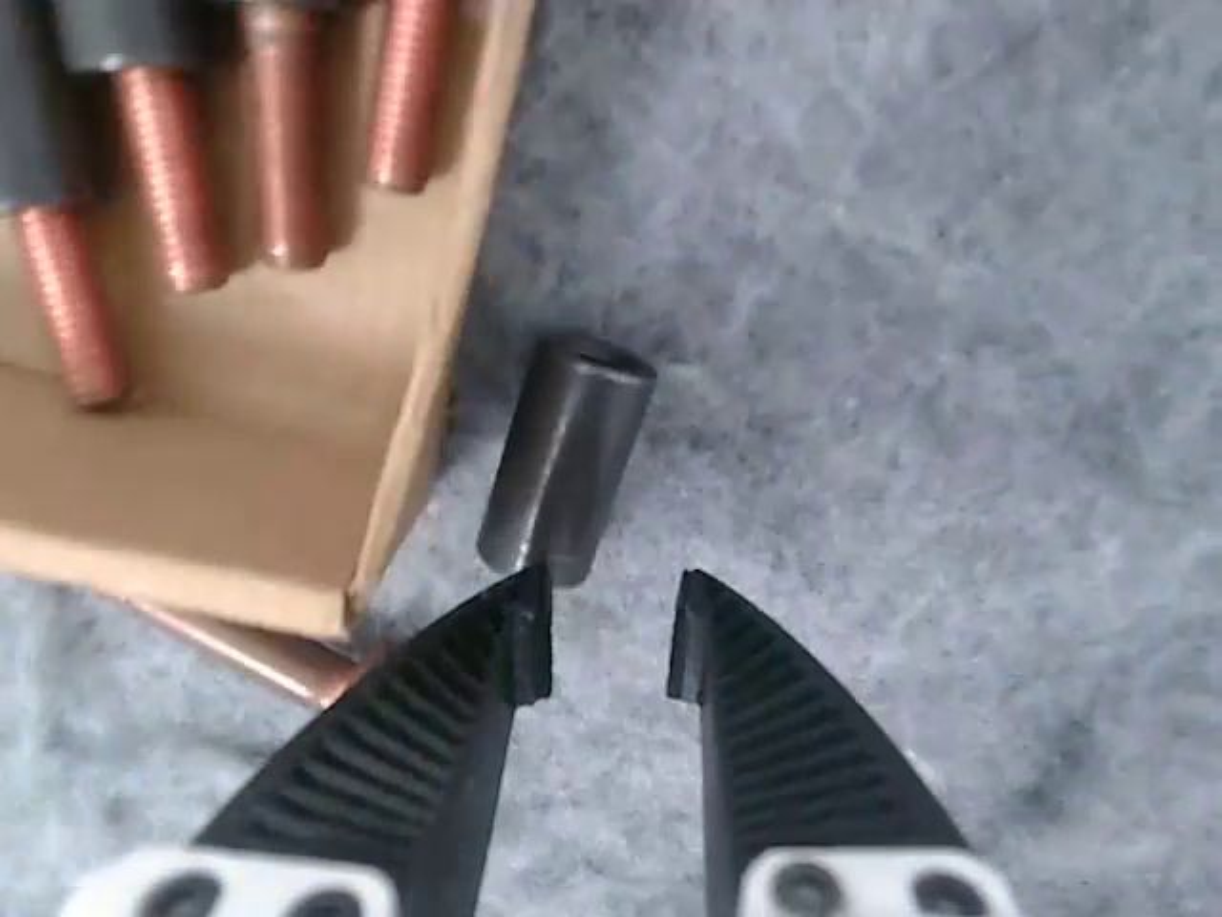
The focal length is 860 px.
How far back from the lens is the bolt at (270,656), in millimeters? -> 144 mm
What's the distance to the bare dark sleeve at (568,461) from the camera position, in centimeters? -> 12.8 cm
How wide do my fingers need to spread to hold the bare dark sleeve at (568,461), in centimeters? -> 1.8 cm
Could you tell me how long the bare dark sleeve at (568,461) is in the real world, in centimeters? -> 3.6 cm
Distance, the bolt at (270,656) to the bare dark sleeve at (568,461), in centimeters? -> 6.2 cm
